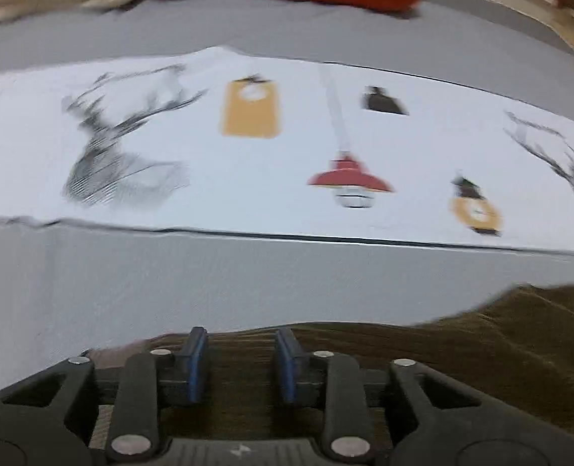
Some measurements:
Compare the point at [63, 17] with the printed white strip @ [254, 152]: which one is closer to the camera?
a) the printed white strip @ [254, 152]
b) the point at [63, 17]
a) the printed white strip @ [254, 152]
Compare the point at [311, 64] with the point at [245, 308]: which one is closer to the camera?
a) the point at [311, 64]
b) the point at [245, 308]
b) the point at [245, 308]
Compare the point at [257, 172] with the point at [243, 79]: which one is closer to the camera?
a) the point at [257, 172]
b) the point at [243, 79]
a) the point at [257, 172]
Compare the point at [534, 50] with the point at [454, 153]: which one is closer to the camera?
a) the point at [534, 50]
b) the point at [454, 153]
b) the point at [454, 153]
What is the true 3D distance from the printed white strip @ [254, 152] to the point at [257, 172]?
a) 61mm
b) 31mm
b) 31mm
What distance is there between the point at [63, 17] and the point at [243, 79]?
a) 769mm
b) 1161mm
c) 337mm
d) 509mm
d) 509mm
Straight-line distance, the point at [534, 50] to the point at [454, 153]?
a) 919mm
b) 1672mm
a) 919mm
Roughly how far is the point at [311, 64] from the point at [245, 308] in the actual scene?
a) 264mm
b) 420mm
b) 420mm
